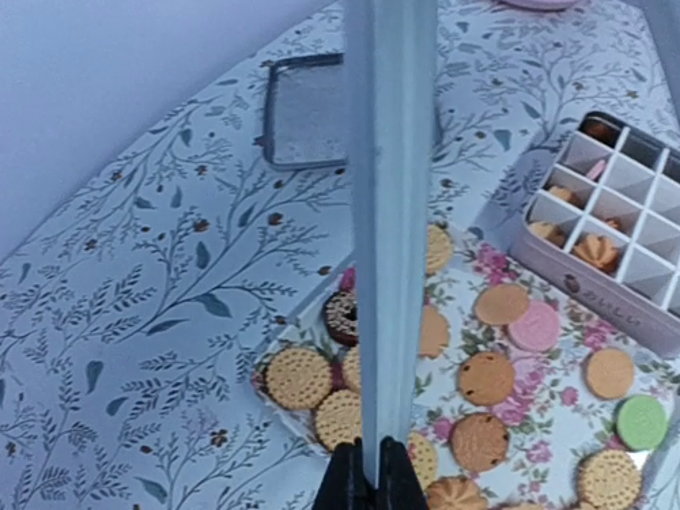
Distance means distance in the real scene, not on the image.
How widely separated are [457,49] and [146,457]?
565 mm

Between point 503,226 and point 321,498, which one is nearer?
point 321,498

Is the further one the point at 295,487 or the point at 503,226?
the point at 503,226

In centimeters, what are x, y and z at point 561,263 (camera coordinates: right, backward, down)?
(16.6, -32.3, 0.8)

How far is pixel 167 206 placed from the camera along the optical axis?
1.488ft

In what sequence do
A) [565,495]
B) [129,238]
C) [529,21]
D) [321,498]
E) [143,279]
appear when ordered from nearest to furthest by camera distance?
1. [321,498]
2. [565,495]
3. [143,279]
4. [129,238]
5. [529,21]

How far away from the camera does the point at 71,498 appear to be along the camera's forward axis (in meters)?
0.307

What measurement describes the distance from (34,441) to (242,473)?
203 mm

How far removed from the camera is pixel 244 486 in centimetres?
30.8

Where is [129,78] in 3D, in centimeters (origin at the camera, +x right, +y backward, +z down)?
(-24.5, -47.2, -19.9)

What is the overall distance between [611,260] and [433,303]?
0.149m

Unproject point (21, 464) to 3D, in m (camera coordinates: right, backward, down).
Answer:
(-0.288, -0.323, 0.191)

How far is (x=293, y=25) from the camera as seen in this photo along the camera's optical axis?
2.046ft

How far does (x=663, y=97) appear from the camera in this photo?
46.8cm

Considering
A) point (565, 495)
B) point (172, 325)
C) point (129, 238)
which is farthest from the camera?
point (129, 238)

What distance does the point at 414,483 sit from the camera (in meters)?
0.076

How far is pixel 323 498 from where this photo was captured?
7.3 cm

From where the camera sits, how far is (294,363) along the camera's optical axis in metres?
0.339

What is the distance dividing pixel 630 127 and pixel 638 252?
14.6 cm

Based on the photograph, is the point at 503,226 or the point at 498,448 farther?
the point at 503,226

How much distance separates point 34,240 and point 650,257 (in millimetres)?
610

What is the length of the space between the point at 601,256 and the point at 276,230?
0.281 metres

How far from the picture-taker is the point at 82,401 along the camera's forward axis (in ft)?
1.153
